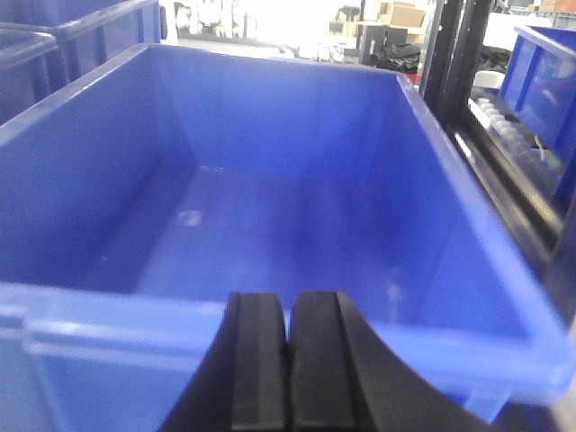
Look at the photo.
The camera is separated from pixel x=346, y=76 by 0.585 meters.
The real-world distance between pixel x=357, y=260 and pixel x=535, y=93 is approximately 0.634 meters.
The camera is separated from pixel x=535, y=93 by 0.894 meters.
